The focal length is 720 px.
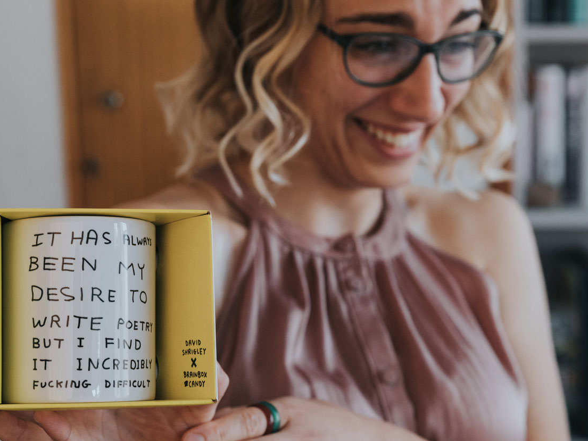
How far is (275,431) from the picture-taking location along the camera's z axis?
59 centimetres

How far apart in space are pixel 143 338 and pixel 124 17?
1.78ft

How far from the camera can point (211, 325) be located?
0.43 m

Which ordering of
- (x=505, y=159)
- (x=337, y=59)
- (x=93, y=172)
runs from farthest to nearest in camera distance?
(x=505, y=159) → (x=93, y=172) → (x=337, y=59)

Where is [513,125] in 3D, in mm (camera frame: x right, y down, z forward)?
(322, -139, 1053)

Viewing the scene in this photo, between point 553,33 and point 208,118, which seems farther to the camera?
point 553,33

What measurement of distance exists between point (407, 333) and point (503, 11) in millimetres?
368

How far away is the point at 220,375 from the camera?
47cm

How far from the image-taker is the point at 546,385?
87 centimetres

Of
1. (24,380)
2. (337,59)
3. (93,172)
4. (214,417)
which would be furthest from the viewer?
(93,172)

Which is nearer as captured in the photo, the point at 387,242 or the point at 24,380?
the point at 24,380

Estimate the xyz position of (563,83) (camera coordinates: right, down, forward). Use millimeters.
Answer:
(466, -236, 1240)

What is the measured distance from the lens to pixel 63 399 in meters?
0.40

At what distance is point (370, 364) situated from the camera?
0.75 metres

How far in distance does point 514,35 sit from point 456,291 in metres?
0.37

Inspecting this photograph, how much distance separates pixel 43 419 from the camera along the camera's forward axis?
0.42 metres

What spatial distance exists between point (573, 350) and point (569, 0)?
61 cm

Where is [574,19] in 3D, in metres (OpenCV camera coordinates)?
(0.48, -0.34, 1.22)

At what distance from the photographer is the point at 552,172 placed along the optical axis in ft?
4.12

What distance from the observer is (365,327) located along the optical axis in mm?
771

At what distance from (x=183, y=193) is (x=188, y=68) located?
20 cm

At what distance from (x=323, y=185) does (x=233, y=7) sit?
23 cm
